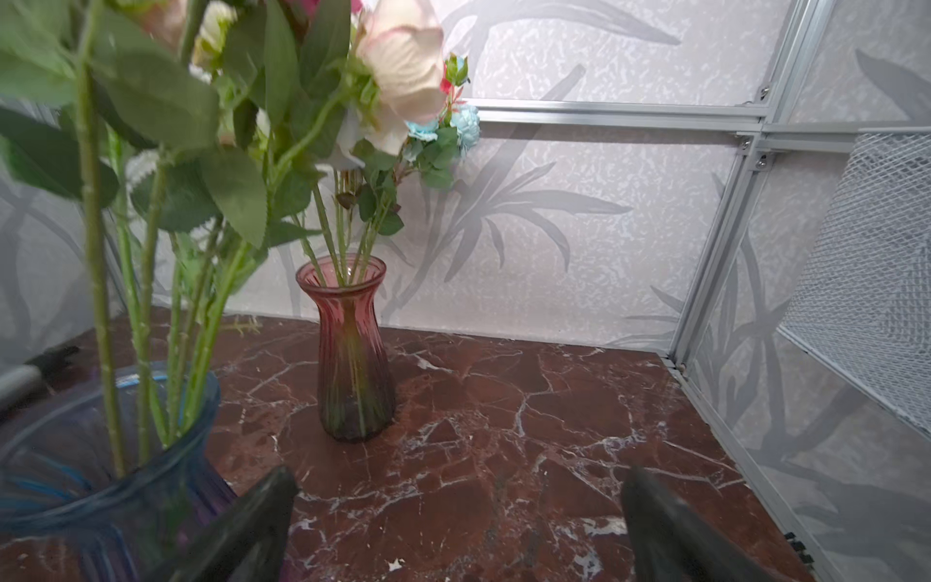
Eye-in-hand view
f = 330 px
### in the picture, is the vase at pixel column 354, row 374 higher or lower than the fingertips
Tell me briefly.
The vase at pixel column 354, row 374 is higher in the picture.

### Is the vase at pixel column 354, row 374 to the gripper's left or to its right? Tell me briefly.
Left, I think.

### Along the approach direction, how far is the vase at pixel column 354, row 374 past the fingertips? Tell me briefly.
Roughly 10.0 inches.

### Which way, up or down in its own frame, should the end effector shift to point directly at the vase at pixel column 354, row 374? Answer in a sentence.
It's down.

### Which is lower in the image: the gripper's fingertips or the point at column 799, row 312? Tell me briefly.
In the image, the gripper's fingertips appear lower than the point at column 799, row 312.

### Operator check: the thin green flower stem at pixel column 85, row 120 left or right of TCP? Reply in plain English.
The thin green flower stem at pixel column 85, row 120? left.

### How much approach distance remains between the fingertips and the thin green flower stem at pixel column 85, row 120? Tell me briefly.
2.3 inches more.

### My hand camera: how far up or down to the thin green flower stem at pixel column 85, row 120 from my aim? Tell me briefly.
3.4 inches up.

